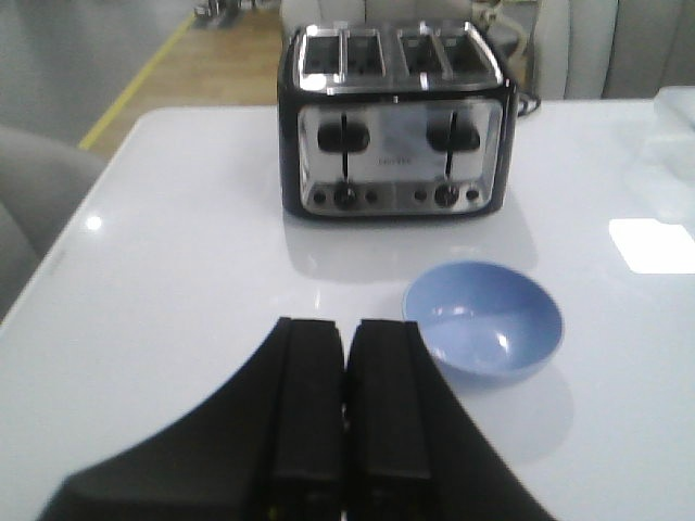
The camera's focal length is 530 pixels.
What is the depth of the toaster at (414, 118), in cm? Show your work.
Real size ≈ 24.6 cm
Edge pixels: (279, 121), (515, 116)
Size in pixels = sqrt((515 - 279)^2 + (121 - 116)^2) = 236 px
Distance = focal length * real size / size in pixels = 530 * 24.6 / 236 = 55.2 cm
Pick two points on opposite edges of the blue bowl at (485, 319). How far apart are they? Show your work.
Real size ≈ 13.2 cm
Edge pixels: (405, 293), (559, 344)
Size in pixels = sqrt((559 - 405)^2 + (344 - 293)^2) = 162 px
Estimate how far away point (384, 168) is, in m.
0.594
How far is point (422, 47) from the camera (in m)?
0.645
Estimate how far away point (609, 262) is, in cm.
58.7
